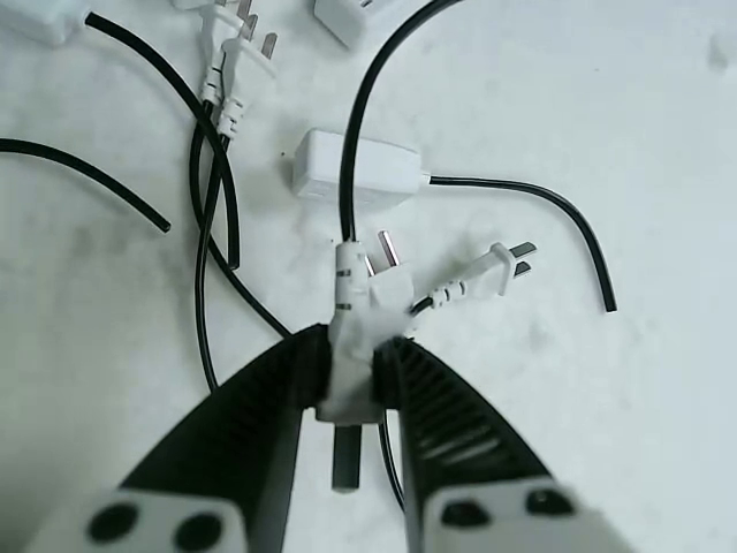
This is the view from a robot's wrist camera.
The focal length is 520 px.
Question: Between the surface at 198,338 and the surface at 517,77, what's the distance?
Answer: 0.198 meters

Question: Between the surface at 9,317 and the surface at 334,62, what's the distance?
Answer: 0.169 meters

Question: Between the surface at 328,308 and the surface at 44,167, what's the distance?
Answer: 0.123 meters

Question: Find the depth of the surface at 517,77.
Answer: 0.265 meters

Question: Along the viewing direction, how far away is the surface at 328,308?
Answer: 0.216 meters

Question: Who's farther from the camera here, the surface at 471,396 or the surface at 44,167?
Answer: The surface at 44,167

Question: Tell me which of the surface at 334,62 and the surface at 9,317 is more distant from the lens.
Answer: The surface at 334,62

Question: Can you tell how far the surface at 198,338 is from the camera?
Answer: 0.197 meters

